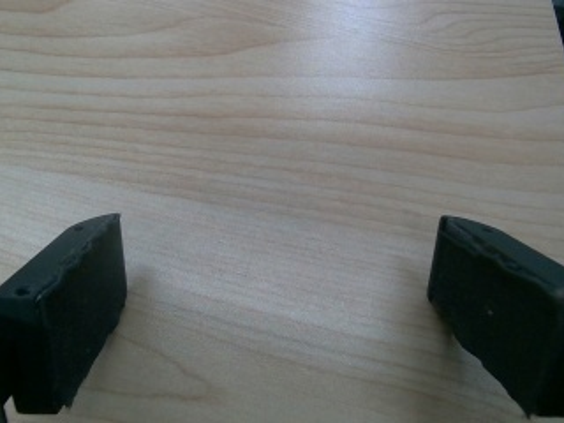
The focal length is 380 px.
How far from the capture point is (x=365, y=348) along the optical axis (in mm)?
99

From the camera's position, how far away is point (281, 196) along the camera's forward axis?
0.387 ft

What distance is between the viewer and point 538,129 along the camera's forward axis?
0.140 metres

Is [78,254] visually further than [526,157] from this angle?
No

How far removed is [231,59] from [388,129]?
0.064 meters

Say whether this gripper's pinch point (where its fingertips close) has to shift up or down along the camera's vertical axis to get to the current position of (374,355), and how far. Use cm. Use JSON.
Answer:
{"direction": "down", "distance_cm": 3.0}

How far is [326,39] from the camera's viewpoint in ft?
0.508

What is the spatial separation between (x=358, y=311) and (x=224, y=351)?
0.120 feet

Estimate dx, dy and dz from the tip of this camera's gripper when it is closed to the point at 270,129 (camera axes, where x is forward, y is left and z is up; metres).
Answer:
(0.017, 0.002, 0.034)

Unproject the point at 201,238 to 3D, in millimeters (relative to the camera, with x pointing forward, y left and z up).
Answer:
(109, 23, -8)

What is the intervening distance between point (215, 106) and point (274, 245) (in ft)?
0.184

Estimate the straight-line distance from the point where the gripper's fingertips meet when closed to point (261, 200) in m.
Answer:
0.012

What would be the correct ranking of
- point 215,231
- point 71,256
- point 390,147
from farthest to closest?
1. point 390,147
2. point 215,231
3. point 71,256

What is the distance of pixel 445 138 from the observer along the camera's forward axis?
0.135 meters

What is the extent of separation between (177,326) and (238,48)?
0.352ft

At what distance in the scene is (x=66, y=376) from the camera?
0.201 ft

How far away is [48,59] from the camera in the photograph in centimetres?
13.8

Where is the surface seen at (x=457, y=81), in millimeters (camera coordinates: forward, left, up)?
(148, -65, 48)

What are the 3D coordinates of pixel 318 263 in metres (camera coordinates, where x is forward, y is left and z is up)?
(0.109, -0.010, -0.015)

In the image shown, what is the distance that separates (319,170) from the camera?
0.124 metres

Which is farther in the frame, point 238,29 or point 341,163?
point 238,29

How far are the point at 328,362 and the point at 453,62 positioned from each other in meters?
0.123

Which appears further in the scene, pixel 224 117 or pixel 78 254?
pixel 224 117

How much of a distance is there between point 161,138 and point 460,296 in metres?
0.097

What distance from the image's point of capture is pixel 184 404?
0.089 metres

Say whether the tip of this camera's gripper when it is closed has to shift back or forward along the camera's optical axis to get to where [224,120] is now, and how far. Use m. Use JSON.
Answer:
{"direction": "forward", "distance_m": 0.018}

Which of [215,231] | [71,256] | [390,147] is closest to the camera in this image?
[71,256]
